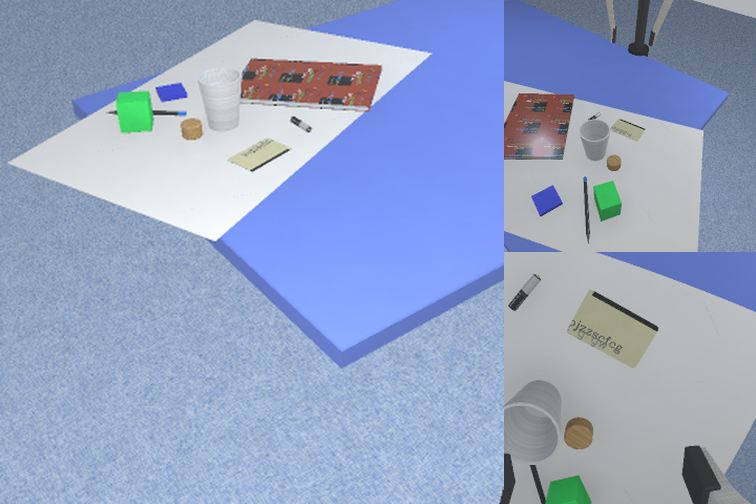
Question: Can you tell if the battery at (524, 292) is more than 20cm away from the camera?
(A) Yes (B) No
Answer: A

Question: How much distance lies between the cup at (530, 424) and the card at (612, 329), point to point?
(A) 14.2cm (B) 3.9cm (C) 7.4cm (D) 27.0cm
Answer: A

Question: What's the depth of the card at (612, 329) in this frame?
(A) 20.4cm (B) 36.1cm
Answer: B

Question: What depth does the camera see the cylinder at (579, 433) at?
(A) 79.1cm (B) 37.9cm
Answer: B

Question: What's the depth to the pen at (540, 492)?
(A) 19.5cm (B) 42.7cm
Answer: B

Question: distance the battery at (524, 292) and the pen at (540, 492)
(A) 16.3cm (B) 41.6cm (C) 66.6cm (D) 26.0cm
Answer: D

Question: Please report the distance between the lens and the cup at (530, 424).
(A) 17.5cm (B) 37.2cm (C) 79.1cm
Answer: B

Question: depth of point (662, 458)
(A) 14.5cm (B) 24.8cm (C) 42.6cm (D) 8.4cm
Answer: C

